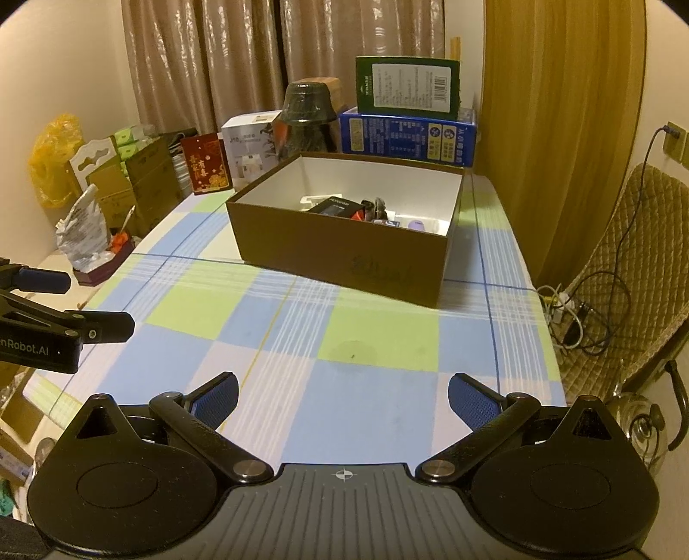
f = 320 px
Q: Which sits closer to the camera, the brown cardboard box at x=340, y=254 or the black case at x=334, y=206, in this frame? Answer in JSON.
A: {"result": "brown cardboard box"}
Q: How do the point at x=150, y=112 and the point at x=108, y=274 compare, which is closer to the camera? Answer in JSON.
A: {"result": "point at x=108, y=274"}
Q: Estimate depth: the point at x=322, y=477. I need it in centimeters. Round it. Answer in JSON.
A: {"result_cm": 5}
Q: Order the point at x=147, y=106 and the point at x=121, y=234 by distance to the camera: which is closest? Answer in JSON.
A: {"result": "point at x=121, y=234"}
Q: I'm wondering how far the black case at x=334, y=206 is from the brown cardboard box at x=340, y=254. I need it in centimeters. Round it. Answer in JSON.
A: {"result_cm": 17}
Q: What is the true 3D distance from the point at x=121, y=234 to the point at x=580, y=182? I need it in centimeters. Round it. Answer in JSON.
A: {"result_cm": 167}
Q: Under 120cm from the camera, the point at x=580, y=182? Answer in JSON.
A: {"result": true}
